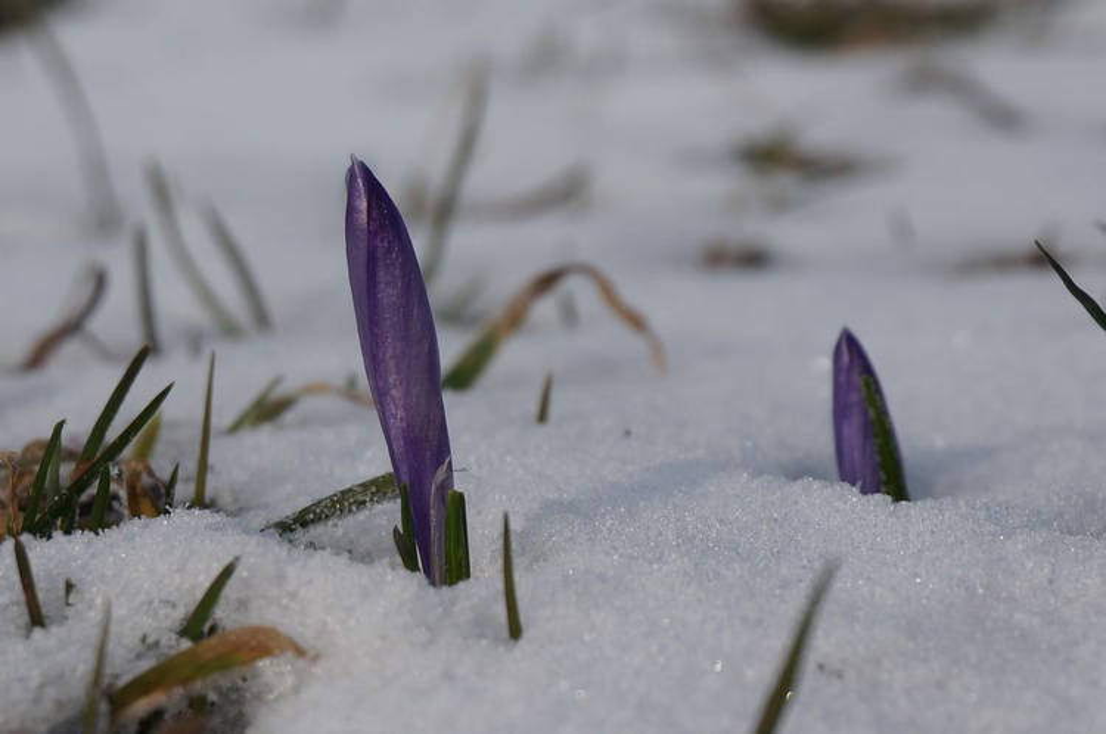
Query: please estimate depth for the small purple crocus bud at [401, 357]
Report lengths in inches. Roughly is fine.
Result: roughly 10 in
Query: Is the blade of grass in snow at [456, 171] or is the curled dry leaf at [519, 313] the farther one from the camera?
Result: the blade of grass in snow
Query: Checking: how far is the surface at [431, 503] from my camera right now? Report lengths in inches. Roughly is fine.
Result: roughly 10 in
Query: Quick check: how far is the curled dry leaf at [519, 313] from the small purple crocus bud at [401, 357]? Report lengths in inches. Roughly is fine.
Result: roughly 4 in
Query: Tell me the distance between the camera and the surface at [596, 559]. Report lengths in inches. Roughly is fine.
Result: roughly 10 in
Query: How far is it from the blade of grass in snow at [456, 171] over to the surface at [945, 479]? Report lengths in inches. Roughly is fine.
Result: roughly 6 in
Query: What's the camera depth reading for the surface at [945, 479]? Report lengths in inches. Roughly is fine.
Result: roughly 11 in
Query: Range to the surface at [876, 566]? Report lengths in inches. Roughly is fine.
Result: roughly 10 in
